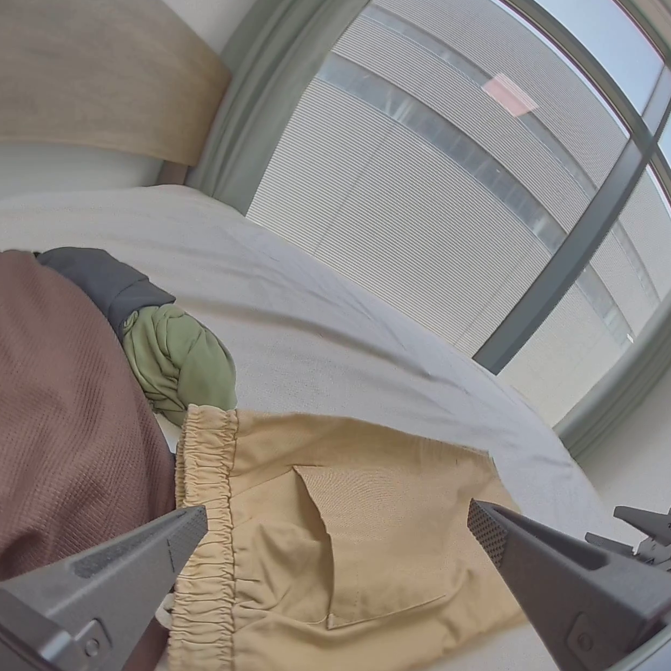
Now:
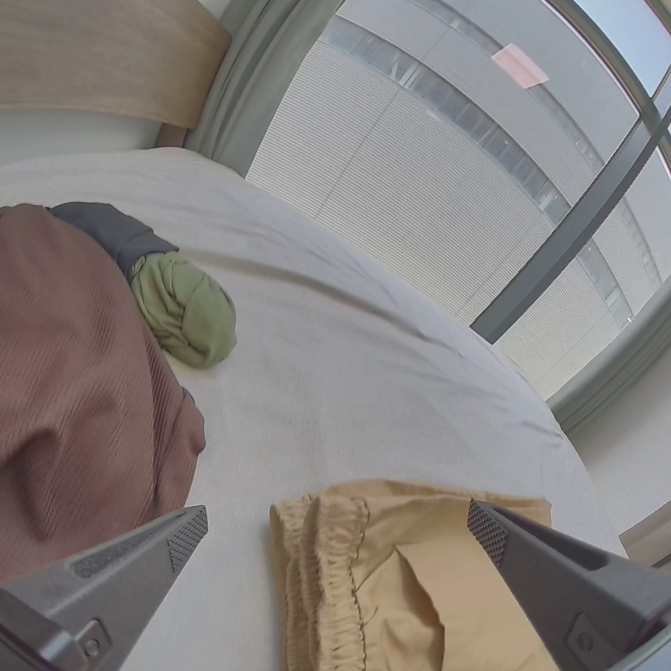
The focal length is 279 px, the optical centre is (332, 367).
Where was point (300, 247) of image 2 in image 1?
[301, 288]
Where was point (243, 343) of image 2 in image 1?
[244, 400]
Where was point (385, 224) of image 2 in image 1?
[384, 259]
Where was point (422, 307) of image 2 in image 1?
[424, 343]
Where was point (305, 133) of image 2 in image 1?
[303, 171]
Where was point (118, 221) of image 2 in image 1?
[110, 271]
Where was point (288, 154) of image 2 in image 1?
[287, 192]
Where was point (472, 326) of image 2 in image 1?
[475, 357]
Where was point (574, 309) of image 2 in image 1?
[576, 333]
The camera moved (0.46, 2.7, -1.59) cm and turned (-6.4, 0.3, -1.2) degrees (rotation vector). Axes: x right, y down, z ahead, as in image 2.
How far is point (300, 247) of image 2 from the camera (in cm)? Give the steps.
In image 1: (301, 288)
Lens distortion: too large to triangulate
Depth ≈ 61.9 cm
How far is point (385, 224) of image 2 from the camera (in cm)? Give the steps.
In image 1: (384, 259)
Lens distortion: too large to triangulate
Depth ≈ 112.8 cm
